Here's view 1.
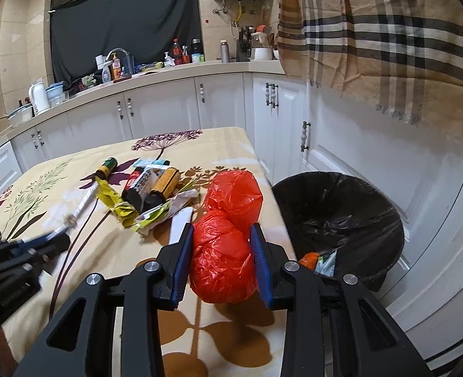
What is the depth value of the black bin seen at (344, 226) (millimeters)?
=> 375
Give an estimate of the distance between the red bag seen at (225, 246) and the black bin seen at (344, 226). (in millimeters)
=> 376
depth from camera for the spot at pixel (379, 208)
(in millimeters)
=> 318
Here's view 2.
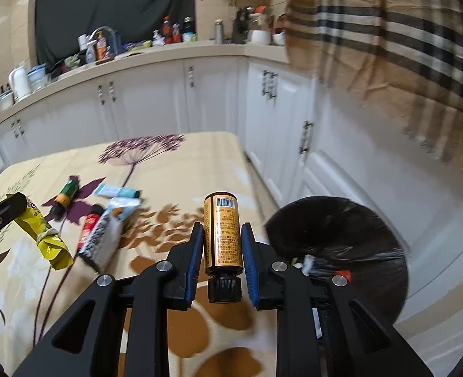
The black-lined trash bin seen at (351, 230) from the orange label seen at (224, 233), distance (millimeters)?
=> 333
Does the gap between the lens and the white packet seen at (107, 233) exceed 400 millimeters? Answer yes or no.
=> no
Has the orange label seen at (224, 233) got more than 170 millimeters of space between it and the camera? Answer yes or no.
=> no
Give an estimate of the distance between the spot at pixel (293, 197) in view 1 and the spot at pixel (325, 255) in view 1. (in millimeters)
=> 142
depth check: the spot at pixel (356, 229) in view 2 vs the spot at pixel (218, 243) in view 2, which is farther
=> spot at pixel (356, 229) in view 2
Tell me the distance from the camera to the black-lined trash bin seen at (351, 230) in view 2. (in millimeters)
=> 335
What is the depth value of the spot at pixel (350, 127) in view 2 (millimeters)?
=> 409
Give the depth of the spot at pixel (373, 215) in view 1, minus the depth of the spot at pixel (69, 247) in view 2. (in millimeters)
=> 155
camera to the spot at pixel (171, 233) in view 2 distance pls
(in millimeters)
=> 195
